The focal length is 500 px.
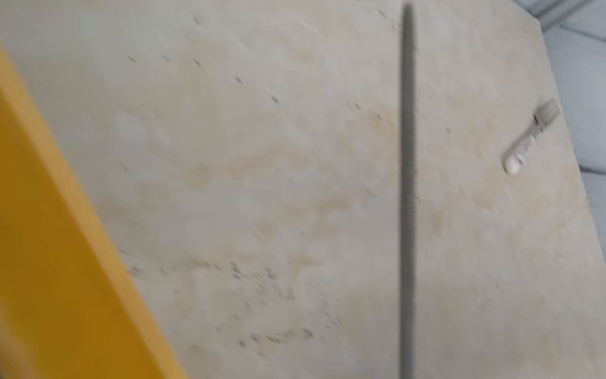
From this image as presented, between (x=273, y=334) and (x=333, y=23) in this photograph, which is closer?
(x=273, y=334)

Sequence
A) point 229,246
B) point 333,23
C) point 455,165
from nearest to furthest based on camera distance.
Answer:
1. point 229,246
2. point 333,23
3. point 455,165

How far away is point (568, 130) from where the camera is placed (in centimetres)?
66.7

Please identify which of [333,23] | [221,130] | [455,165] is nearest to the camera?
[221,130]

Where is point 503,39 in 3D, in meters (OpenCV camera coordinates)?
(0.246, -0.167, 0.597)

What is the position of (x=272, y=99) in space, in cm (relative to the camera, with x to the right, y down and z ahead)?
(-1.4, -4.7, 30.7)

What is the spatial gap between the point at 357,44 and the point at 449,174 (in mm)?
125

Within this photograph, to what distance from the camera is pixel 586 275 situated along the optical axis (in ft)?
1.841

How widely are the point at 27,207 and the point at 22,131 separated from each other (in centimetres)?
2.1

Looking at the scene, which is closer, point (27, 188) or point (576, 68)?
point (27, 188)

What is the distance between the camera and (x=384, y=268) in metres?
0.321

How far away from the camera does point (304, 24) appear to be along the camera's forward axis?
35.3 cm

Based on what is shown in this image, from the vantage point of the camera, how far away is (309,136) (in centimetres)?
31.7

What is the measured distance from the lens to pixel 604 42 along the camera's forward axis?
65.4 centimetres

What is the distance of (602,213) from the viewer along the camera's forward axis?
0.638 meters

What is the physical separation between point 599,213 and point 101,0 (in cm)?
64.2

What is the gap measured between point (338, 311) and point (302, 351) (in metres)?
0.035

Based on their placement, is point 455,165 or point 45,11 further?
point 455,165

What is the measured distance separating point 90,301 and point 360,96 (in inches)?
10.09

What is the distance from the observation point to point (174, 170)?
0.247m

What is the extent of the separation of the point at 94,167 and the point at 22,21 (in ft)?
0.195

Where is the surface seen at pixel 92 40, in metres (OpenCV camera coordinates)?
(-0.089, -0.058, 0.246)

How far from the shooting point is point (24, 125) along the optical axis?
145mm
